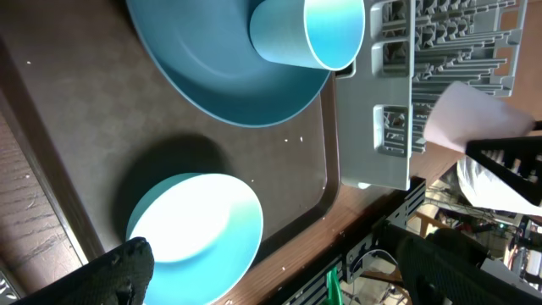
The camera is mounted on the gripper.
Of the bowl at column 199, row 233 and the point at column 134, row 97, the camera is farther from the bowl at column 199, row 233.
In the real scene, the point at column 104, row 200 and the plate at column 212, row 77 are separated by 134 mm, point to point.
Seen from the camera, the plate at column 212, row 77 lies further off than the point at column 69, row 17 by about 69 mm.
